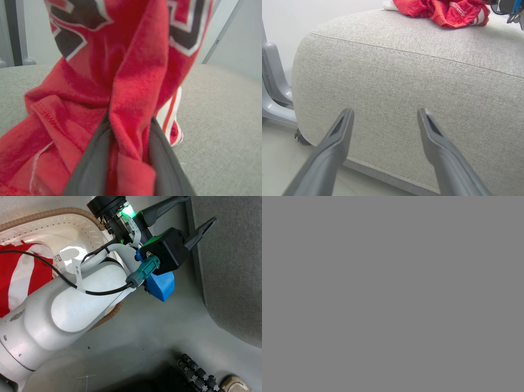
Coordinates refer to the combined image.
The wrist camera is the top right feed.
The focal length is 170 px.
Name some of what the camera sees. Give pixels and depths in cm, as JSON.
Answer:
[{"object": "seat", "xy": [447, 86], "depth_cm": 20.8}]

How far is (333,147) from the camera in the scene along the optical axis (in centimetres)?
7.5

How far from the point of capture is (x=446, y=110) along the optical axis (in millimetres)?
212

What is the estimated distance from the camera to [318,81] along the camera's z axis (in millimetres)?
263

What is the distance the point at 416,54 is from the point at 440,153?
172 mm

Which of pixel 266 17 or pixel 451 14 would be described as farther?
pixel 266 17

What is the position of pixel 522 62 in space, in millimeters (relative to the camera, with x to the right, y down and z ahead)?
(158, -43, 205)

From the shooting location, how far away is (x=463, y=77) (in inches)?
8.03

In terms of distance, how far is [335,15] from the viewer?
728 millimetres

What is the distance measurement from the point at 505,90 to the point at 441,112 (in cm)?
7.6

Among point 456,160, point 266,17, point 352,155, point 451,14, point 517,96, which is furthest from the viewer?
point 266,17

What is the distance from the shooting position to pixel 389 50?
23.0cm

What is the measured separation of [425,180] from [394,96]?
154 mm

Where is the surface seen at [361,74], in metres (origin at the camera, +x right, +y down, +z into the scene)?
(-0.044, -0.034, 0.235)

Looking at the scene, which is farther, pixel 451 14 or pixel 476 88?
pixel 451 14

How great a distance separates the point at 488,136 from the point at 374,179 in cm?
30.7

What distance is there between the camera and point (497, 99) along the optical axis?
19.6cm

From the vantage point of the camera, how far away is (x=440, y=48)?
0.222m
